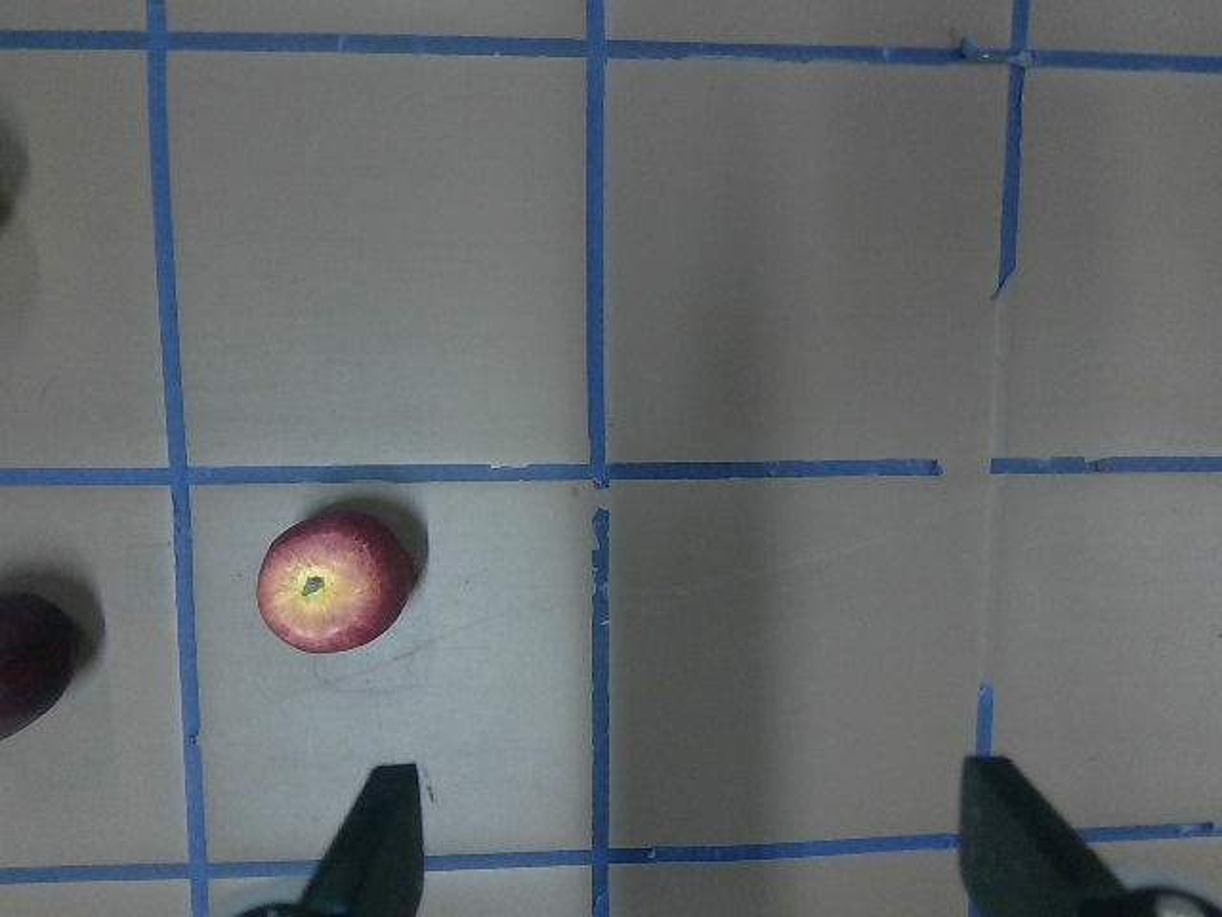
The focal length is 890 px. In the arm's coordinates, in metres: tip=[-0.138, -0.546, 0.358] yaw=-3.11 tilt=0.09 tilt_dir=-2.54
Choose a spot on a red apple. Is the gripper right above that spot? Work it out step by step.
Red apple: at (337, 574)
Going straight down, the gripper lands at: (597, 520)
Offset right in the image ≈ -0.137 m
Offset up in the image ≈ -0.015 m
Image right, in the arm's axes = (cos(yaw), sin(yaw)) = (cos(-3.11), sin(-3.11)) = (-1.000, -0.032)
Image up, in the arm's axes = (-sin(yaw), cos(yaw)) = (0.032, -1.000)
Move = offset right × image right + offset up × image up = -0.137 × (-1.000, -0.032) + (-0.015) × (0.032, -1.000) = (0.137, 0.019) m
Target = tip + move = (-0.138, -0.546) + (0.137, 0.019) = (-0.001, -0.527) m
Length of the move = √(0.137² + 0.019²) = 0.138 m
Lined up (within 0.02 m)? 0.138 ≥ 0.02, so no
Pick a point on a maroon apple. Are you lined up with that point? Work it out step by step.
Maroon apple: at (35, 631)
Going straight down, the gripper lands at: (597, 520)
Offset right in the image ≈ -0.301 m
Offset up in the image ≈ -0.045 m
Image right, in the arm's axes = (cos(yaw), sin(yaw)) = (cos(-3.11), sin(-3.11)) = (-1.000, -0.032)
Image up, in the arm's axes = (-sin(yaw), cos(yaw)) = (0.032, -1.000)
Move = offset right × image right + offset up × image up = -0.301 × (-1.000, -0.032) + (-0.045) × (0.032, -1.000) = (0.300, 0.055) m
Target = tip + move = (-0.138, -0.546) + (0.300, 0.055) = (0.162, -0.491) m
Length of the move = √(0.300² + 0.055²) = 0.305 m
Lined up (within 0.02 m)? 0.305 ≥ 0.02, so no
